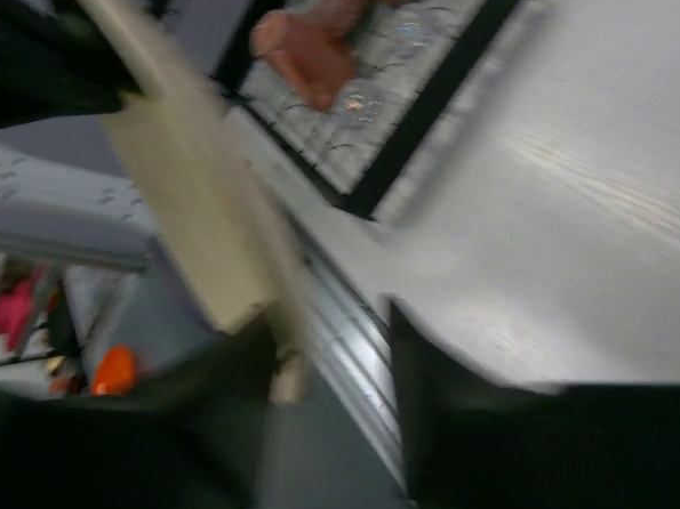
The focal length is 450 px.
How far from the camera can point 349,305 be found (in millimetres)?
516

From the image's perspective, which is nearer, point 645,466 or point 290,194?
point 645,466

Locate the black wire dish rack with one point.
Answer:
(432, 86)

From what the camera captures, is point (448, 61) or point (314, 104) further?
point (314, 104)

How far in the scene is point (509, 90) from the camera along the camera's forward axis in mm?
430

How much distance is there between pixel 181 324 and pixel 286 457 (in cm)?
31.9

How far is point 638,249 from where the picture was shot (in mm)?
331

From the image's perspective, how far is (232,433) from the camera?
6.8 cm

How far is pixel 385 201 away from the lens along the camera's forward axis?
51.1cm

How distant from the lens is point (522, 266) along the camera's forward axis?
389mm

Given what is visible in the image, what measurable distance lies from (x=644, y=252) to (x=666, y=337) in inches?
2.47

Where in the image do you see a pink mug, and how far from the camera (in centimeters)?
(306, 51), 50.8 centimeters

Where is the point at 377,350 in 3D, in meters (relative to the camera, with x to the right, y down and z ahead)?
(0.008, 0.020, 0.095)

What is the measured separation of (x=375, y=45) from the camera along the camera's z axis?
56.3 centimetres

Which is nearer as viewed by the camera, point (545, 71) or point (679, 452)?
point (679, 452)

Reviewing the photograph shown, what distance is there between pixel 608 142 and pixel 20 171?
562 millimetres

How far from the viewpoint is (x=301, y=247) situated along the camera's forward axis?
1.950 feet

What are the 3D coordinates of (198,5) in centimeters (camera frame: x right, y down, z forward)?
(-22.3, -39.3, 70.0)

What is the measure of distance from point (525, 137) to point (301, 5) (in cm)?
34.2
